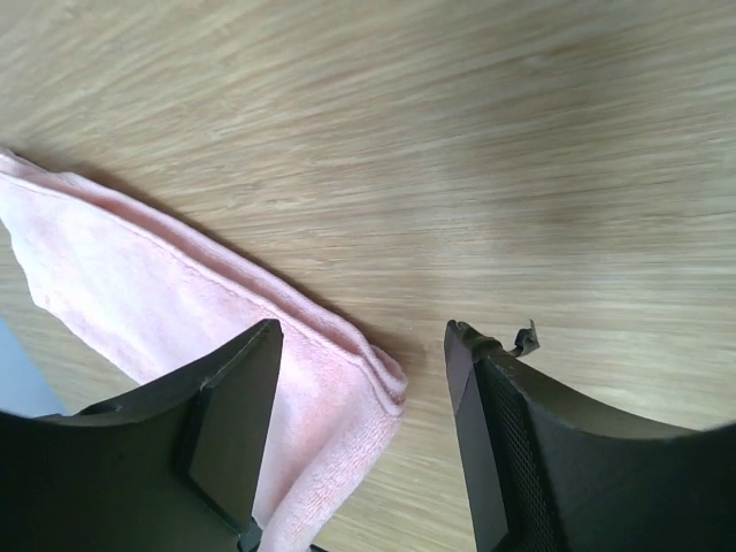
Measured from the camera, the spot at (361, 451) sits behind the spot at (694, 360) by 7.5 centimetres.
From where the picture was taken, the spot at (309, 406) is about 26.8 centimetres away.
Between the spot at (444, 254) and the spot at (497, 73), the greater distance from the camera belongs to the spot at (444, 254).
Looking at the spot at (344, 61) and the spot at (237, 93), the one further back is the spot at (237, 93).
